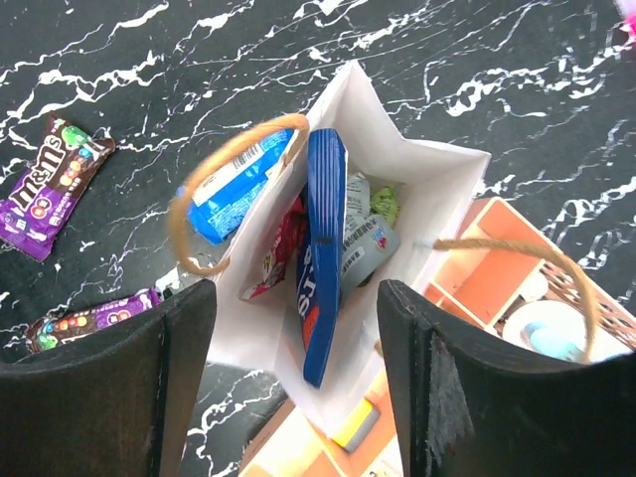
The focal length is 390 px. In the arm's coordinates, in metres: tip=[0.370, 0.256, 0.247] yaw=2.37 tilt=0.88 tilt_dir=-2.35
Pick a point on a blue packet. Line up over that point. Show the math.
Blue packet: pixel (321, 245)
Going straight down, the gripper lands at: (300, 265)
Error right in the image ≈ 0.012 m
Error up in the image ≈ 0.014 m
Image right, in the arm's axes = (cos(yaw), sin(yaw)) = (cos(2.37), sin(2.37)) = (-0.717, 0.697)
Image up, in the arm's axes = (-sin(yaw), cos(yaw)) = (-0.697, -0.717)
Move = error right × image right + error up × image up = 0.012 × (-0.717, 0.697) + 0.014 × (-0.697, -0.717) = (-0.018, -0.002) m
Target = tip + move = (0.370, 0.256) + (-0.018, -0.002) = (0.352, 0.254) m
Distance to move = √((-0.018)² + (-0.002)²) = 0.018 m
Lined up before the move (within 0.02 m)? 0.018 < 0.02, so yes
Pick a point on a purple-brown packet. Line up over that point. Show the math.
Purple-brown packet: pixel (36, 211)
Going straight down, the gripper lands at: (300, 265)
Error right in the image ≈ -0.234 m
Error up in the image ≈ 0.043 m
Image right, in the arm's axes = (cos(yaw), sin(yaw)) = (cos(2.37), sin(2.37)) = (-0.717, 0.697)
Image up, in the arm's axes = (-sin(yaw), cos(yaw)) = (-0.697, -0.717)
Move = error right × image right + error up × image up = -0.234 × (-0.717, 0.697) + 0.043 × (-0.697, -0.717) = (0.138, -0.194) m
Target = tip + move = (0.370, 0.256) + (0.138, -0.194) = (0.508, 0.062) m
Distance to move = √(0.138² + (-0.194)²) = 0.238 m
Lined up before the move (within 0.02 m)? 0.238 ≥ 0.02, so no
